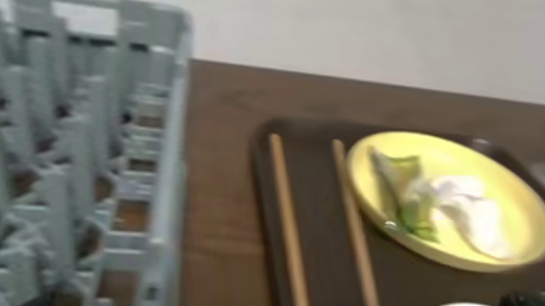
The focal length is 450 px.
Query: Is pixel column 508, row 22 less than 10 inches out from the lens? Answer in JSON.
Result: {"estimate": false}
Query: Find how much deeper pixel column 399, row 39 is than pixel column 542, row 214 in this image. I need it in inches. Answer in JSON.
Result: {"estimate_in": 8.3}
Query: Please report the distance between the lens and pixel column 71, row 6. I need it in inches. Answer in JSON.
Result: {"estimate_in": 18.1}
